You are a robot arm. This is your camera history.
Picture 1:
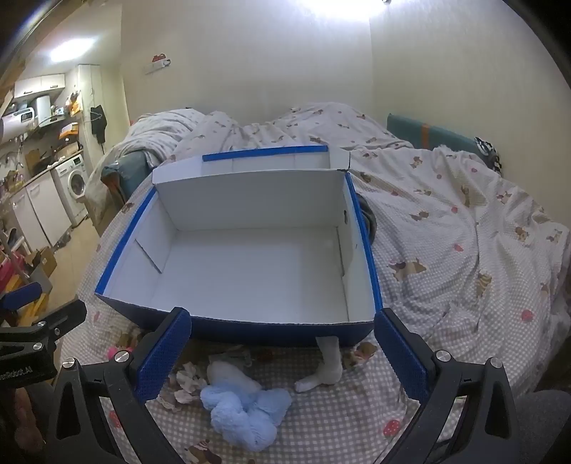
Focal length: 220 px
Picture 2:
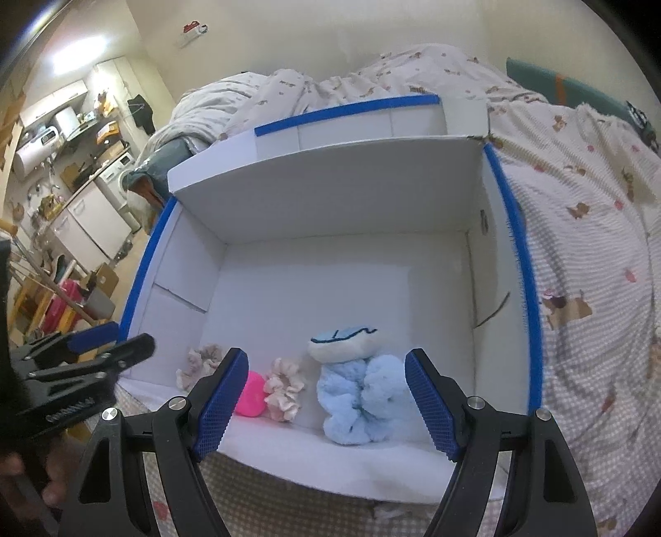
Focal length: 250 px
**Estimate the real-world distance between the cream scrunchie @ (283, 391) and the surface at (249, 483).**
10.6 cm

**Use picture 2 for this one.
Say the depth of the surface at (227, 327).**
29.6 cm

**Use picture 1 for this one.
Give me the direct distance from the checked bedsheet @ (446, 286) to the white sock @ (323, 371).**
26.2 cm

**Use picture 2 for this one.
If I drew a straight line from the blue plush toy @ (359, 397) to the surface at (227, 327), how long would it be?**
18.9 cm

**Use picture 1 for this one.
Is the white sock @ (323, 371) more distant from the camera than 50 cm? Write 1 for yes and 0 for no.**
0

